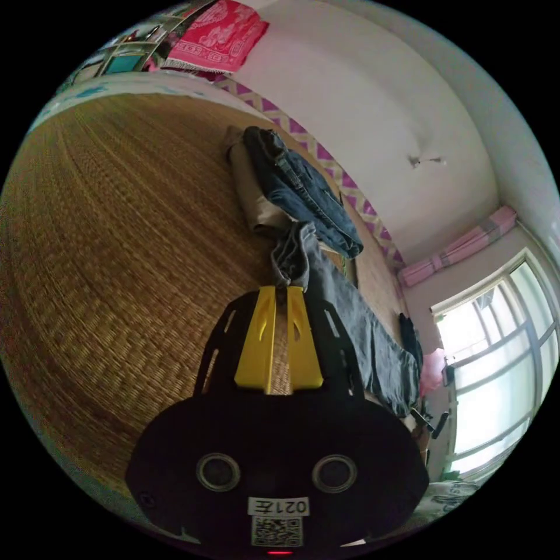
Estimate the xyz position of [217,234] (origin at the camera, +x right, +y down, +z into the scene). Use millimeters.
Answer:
(-95, -73, 220)

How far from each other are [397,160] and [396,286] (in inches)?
61.27

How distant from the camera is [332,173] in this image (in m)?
1.669

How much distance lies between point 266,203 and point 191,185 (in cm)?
13.3

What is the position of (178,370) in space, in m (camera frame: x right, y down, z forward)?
(-0.098, 0.080, 0.123)

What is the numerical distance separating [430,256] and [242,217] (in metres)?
2.732

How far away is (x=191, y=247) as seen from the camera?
0.184 meters

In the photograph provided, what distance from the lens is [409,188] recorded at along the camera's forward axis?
4.977 ft

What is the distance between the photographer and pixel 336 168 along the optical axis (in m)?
1.628

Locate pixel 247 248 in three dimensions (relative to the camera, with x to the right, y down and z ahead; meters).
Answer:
(-0.056, -0.056, 0.248)

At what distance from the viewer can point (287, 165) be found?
226 millimetres

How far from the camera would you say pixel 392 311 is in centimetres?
96.6

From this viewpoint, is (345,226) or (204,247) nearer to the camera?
(204,247)

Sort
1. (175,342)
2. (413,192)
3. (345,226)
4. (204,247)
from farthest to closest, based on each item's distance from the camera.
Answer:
(413,192) → (345,226) → (204,247) → (175,342)

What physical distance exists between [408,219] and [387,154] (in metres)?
0.921

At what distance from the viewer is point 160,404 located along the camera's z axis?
97mm

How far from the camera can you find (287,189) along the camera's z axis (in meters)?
0.257

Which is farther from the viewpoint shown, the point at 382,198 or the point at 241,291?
the point at 382,198

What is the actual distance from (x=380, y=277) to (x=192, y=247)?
1191 millimetres

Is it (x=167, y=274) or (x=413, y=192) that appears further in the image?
(x=413, y=192)

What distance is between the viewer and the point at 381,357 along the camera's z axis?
0.501 m

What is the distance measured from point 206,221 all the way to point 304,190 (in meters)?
0.182

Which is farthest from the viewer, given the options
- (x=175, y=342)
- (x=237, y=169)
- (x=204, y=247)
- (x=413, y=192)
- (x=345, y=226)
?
(x=413, y=192)
